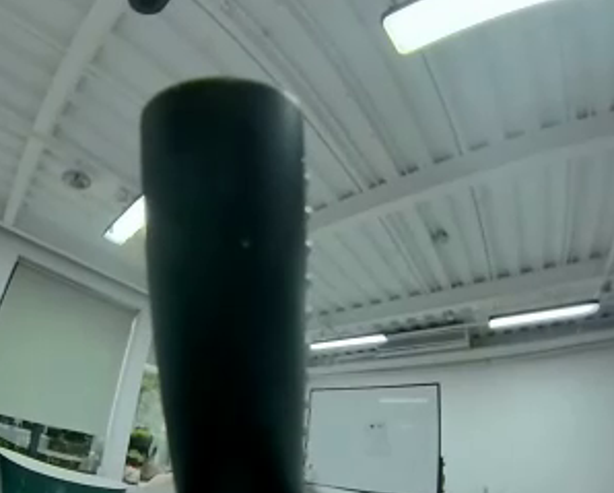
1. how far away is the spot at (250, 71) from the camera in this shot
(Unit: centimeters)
160.9 centimeters
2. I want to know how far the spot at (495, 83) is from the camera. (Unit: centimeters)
157.8 centimeters
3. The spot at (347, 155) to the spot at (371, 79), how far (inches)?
20.6 inches
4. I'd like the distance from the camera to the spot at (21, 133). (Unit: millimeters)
1697 millimeters
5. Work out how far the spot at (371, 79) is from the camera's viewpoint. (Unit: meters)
1.652 meters
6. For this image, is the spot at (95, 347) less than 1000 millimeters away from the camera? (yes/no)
No
